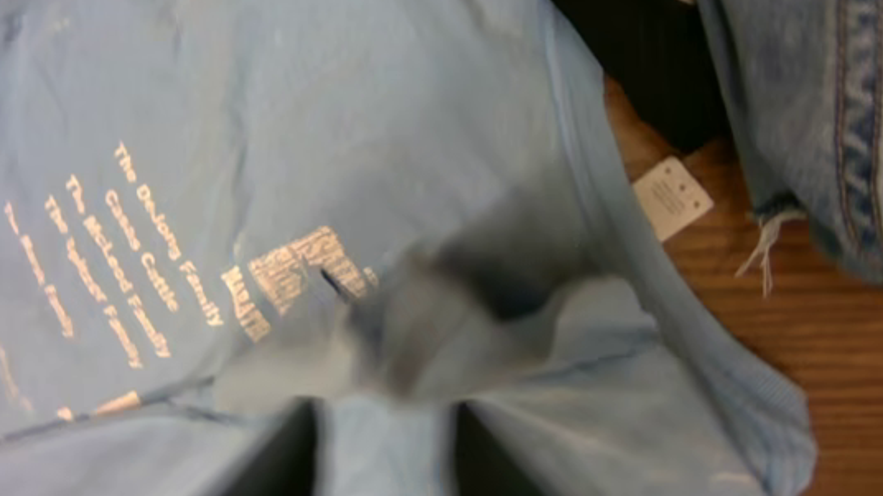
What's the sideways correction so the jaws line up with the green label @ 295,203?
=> This image doesn't seem to have a green label in it.
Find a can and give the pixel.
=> I can't answer that: there isn't a can in the photo.
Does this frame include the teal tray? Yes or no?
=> no
